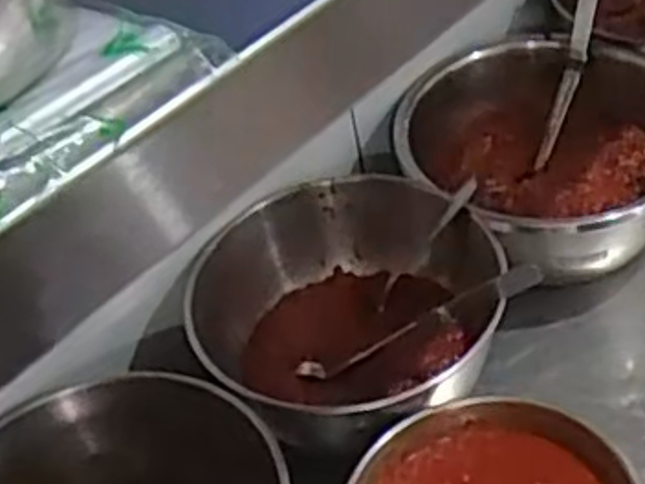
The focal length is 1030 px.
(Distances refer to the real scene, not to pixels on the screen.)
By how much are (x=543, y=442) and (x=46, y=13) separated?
0.425 metres

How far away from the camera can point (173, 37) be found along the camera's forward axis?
0.288m

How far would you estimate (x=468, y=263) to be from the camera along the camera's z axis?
77.3 cm

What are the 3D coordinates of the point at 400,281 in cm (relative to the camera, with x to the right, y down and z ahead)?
(5.9, 2.9, 77.4)

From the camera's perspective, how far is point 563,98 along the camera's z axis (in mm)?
860

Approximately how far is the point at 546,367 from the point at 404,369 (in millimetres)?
106

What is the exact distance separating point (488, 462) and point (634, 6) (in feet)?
1.687

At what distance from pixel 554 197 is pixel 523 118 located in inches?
5.54

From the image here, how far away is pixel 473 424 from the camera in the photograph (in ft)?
2.075

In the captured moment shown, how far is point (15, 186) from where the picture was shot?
25.6cm

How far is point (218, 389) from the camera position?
634mm

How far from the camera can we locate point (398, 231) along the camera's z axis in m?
0.767

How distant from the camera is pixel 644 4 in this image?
0.928m

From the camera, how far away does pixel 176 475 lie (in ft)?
2.222

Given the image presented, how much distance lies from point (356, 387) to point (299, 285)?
10.8cm

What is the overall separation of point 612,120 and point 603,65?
4.8 cm

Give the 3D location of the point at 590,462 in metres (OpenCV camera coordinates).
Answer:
(0.158, 0.130, 0.602)

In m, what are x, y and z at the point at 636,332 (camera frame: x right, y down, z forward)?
(0.233, 0.068, 0.752)
